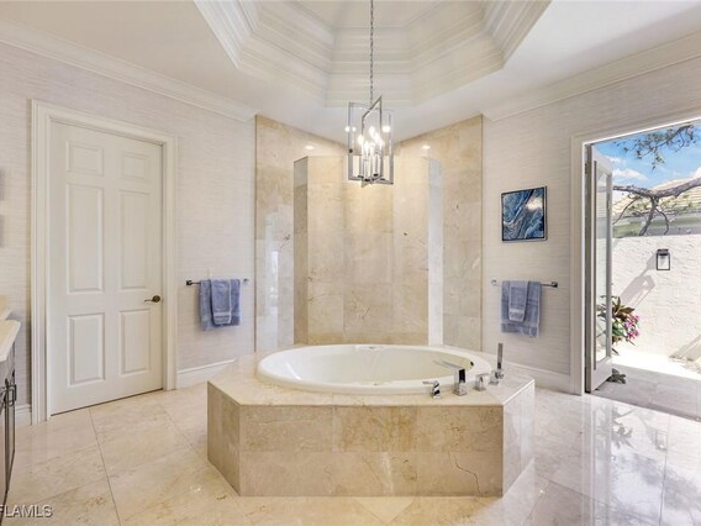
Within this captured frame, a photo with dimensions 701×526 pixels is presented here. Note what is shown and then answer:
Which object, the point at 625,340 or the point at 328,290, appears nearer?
the point at 328,290

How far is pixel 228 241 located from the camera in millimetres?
3532

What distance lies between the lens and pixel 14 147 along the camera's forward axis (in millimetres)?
2465

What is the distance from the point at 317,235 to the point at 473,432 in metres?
1.91

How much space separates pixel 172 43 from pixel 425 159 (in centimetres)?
208

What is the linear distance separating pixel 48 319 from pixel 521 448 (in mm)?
3190

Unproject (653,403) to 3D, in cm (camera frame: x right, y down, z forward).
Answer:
(248, 115, 284)

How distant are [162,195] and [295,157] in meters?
1.47

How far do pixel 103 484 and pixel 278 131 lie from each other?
10.8ft

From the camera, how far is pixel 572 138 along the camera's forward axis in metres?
2.98

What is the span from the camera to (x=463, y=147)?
3.78 m

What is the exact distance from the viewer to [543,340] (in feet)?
10.4

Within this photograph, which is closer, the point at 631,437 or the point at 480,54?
the point at 631,437

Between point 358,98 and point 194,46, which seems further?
point 358,98

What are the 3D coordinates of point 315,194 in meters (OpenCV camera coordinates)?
(-0.29, -0.58, 3.03)

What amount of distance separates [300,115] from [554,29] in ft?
7.70

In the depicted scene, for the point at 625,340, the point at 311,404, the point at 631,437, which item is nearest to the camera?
the point at 311,404

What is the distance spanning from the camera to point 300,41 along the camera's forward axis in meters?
3.11

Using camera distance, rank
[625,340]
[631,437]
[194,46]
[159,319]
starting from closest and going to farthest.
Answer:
[631,437], [194,46], [159,319], [625,340]

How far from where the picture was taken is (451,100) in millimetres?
3380

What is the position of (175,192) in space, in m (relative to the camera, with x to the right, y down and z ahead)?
(-1.53, -0.62, 3.18)

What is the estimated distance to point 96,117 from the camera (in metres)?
2.79

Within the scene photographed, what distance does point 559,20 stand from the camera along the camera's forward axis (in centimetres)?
225
